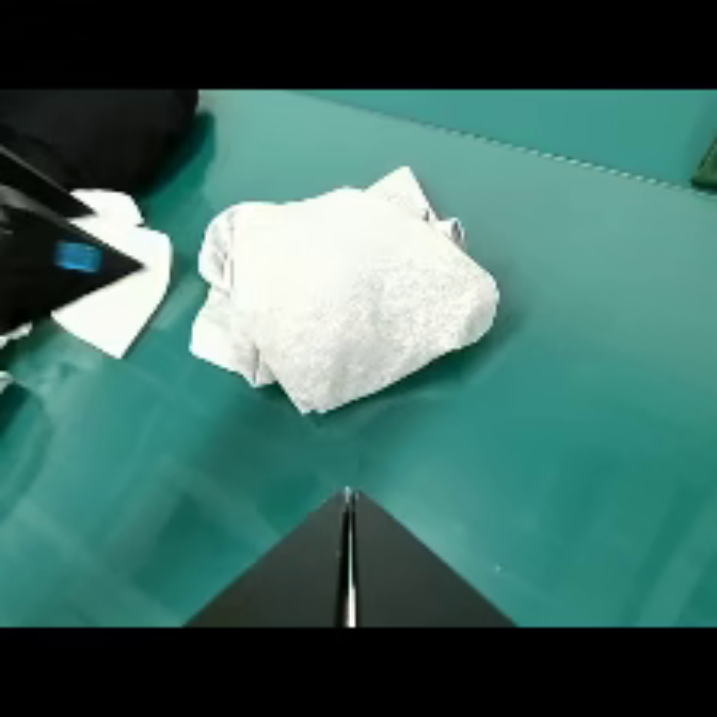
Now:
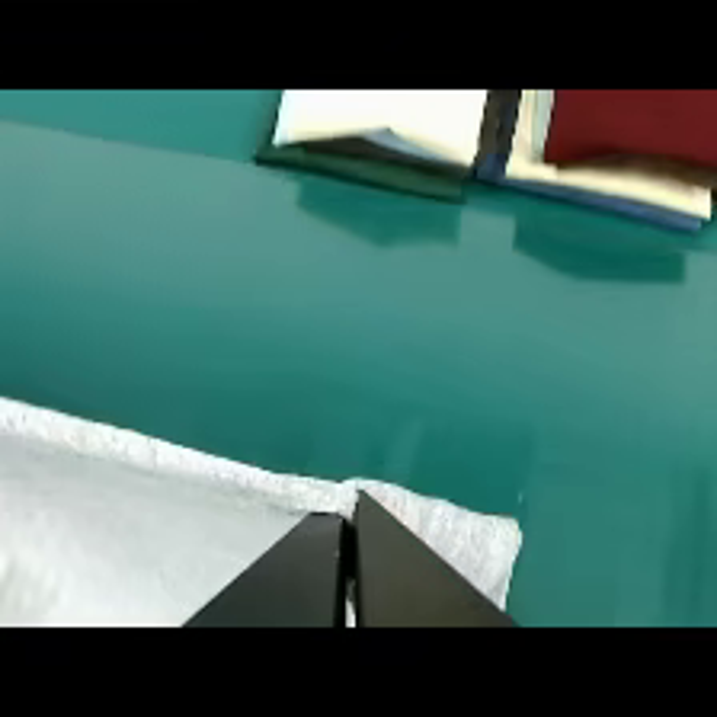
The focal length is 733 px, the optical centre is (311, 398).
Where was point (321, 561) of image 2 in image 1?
on the gripper
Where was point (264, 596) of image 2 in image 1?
on the gripper
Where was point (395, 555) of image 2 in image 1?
on the gripper
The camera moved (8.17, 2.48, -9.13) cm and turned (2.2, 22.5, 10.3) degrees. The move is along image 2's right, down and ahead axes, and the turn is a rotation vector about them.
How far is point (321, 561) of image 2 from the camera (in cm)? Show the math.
In image 1: it moves with the camera, so can't triangulate
Depth ≈ 12.8 cm
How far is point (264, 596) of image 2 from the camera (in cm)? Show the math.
In image 1: it moves with the camera, so can't triangulate
Depth ≈ 11.3 cm
